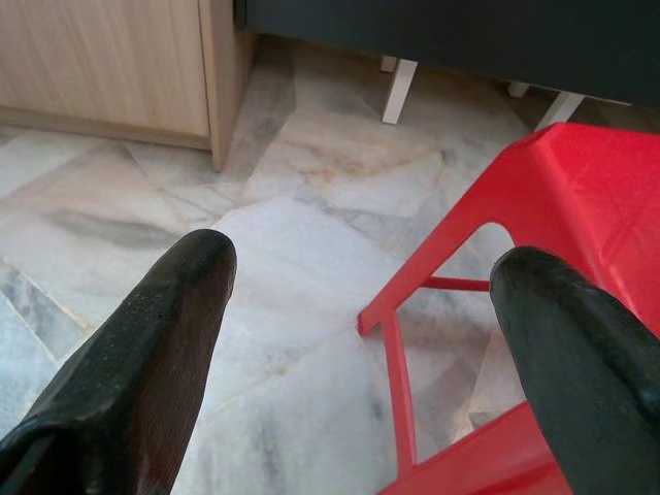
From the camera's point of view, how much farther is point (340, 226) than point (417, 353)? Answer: 13 cm more distance.
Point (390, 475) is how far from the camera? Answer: Its depth is about 58 cm.
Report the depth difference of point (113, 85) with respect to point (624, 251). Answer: 42 cm.
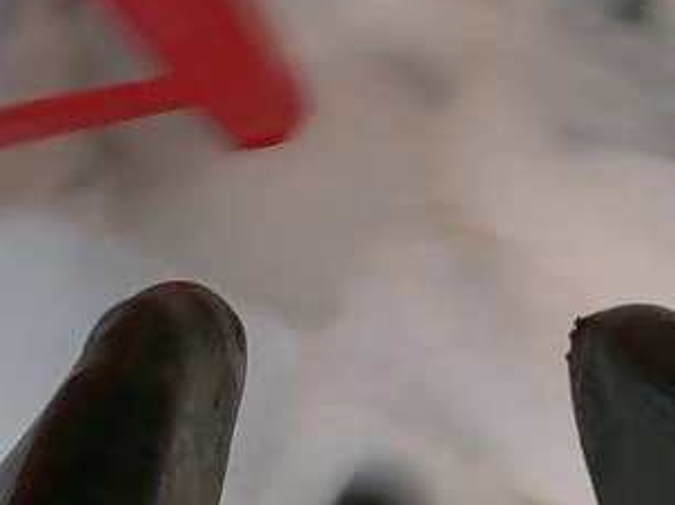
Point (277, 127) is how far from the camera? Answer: Its depth is about 67 cm.
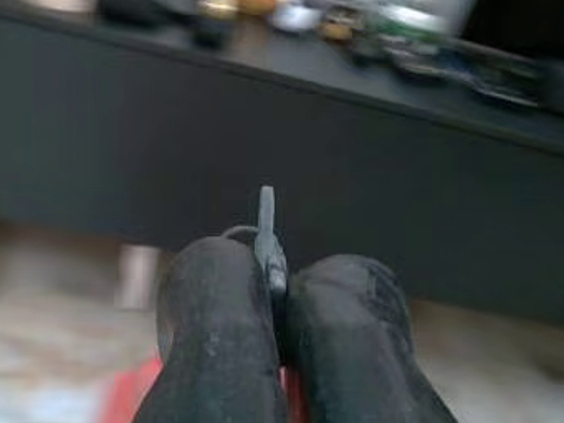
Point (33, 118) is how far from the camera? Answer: Its depth is about 95 cm.
